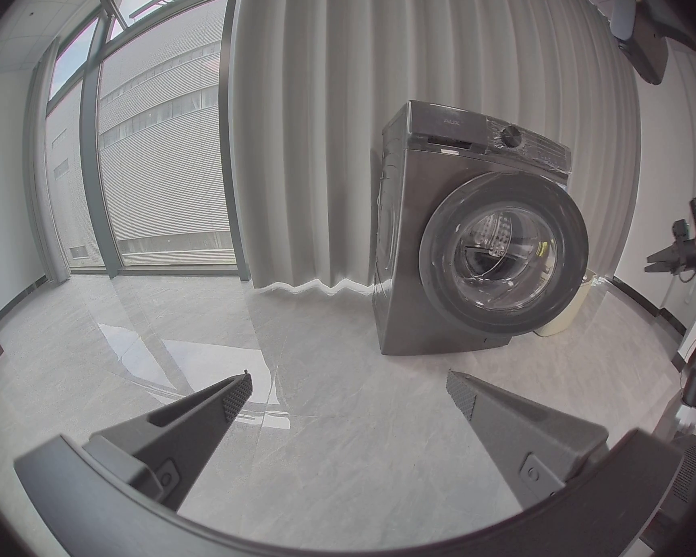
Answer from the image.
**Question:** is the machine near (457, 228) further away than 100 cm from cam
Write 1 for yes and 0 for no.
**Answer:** 0

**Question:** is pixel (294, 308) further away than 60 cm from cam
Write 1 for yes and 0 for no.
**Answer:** 1

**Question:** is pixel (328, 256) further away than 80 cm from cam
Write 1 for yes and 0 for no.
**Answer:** 1

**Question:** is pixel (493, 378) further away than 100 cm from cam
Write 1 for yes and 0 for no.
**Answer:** 0

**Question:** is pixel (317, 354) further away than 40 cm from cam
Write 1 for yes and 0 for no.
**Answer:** 1

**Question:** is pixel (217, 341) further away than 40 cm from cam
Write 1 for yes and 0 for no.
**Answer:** 1

